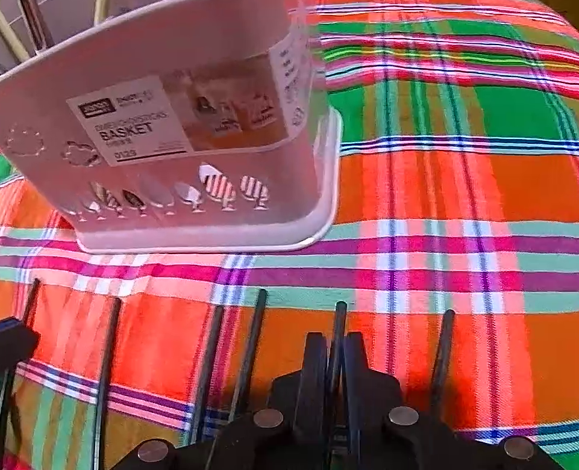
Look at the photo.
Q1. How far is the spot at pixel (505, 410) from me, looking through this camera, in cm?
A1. 9.5 cm

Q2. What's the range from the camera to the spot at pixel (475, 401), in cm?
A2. 10.0 cm

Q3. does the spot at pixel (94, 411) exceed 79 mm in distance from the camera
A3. Yes

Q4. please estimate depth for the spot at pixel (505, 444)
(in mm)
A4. 60 mm

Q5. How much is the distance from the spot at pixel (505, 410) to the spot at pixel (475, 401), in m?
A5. 0.011 m

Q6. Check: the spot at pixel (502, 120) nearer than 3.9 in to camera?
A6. No

